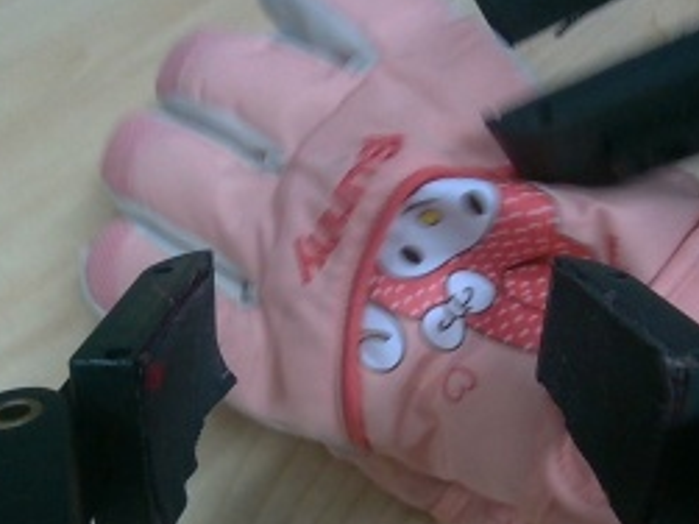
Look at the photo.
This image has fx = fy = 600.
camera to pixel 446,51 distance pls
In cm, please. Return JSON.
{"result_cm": 11.3}
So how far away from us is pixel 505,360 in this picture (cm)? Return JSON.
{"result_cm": 9.8}
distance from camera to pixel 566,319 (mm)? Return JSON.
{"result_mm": 84}
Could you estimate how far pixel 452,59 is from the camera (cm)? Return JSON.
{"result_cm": 11.1}
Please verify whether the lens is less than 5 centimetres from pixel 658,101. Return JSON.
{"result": false}
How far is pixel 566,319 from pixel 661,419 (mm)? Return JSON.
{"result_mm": 21}
